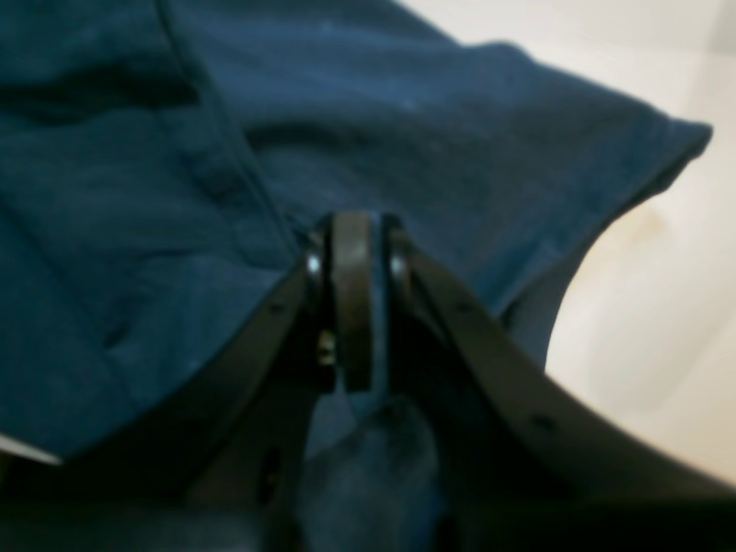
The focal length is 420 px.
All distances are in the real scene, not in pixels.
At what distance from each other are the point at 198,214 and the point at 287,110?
0.05m

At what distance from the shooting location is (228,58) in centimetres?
15.4

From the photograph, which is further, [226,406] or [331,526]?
[331,526]

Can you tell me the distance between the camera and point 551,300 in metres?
0.18

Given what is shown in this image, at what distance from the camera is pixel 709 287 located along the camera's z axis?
220 millimetres

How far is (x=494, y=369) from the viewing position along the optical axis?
0.07 m

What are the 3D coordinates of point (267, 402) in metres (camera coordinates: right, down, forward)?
(-0.017, 0.021, 0.069)

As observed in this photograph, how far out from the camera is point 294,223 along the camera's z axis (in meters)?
0.16

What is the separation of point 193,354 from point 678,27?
0.27 metres

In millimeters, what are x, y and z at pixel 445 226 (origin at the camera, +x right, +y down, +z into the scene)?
(30, -19, 159)

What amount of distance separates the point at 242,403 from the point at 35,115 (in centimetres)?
12.9

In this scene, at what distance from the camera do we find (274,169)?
0.16 metres

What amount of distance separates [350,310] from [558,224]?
0.361ft

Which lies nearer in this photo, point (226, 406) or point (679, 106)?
point (226, 406)

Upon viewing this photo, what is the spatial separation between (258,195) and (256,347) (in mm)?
90

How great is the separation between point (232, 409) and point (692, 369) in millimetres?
253

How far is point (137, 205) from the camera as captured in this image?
5.73 inches

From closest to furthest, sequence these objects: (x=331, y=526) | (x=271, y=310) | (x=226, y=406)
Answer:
(x=226, y=406), (x=271, y=310), (x=331, y=526)

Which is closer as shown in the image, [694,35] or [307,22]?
[307,22]

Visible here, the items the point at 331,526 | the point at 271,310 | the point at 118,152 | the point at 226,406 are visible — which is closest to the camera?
the point at 226,406

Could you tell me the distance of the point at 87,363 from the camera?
146mm

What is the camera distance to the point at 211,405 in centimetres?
6.1

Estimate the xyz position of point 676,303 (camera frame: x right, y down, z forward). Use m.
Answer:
(0.160, 0.015, 0.215)
